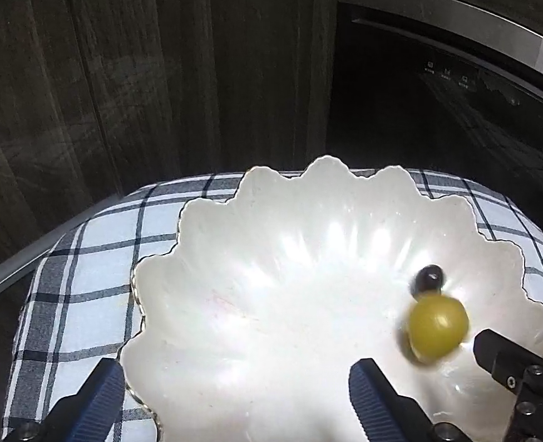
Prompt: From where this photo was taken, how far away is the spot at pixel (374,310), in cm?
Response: 25.4 cm or so.

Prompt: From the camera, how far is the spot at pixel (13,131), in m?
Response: 0.283 m, roughly.

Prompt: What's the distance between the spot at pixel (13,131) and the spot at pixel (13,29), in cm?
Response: About 11.5 cm, straight-line.

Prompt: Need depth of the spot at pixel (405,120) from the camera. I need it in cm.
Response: Its depth is about 51.7 cm.

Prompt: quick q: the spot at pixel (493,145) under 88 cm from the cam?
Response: Yes

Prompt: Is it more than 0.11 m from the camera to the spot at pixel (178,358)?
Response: Yes

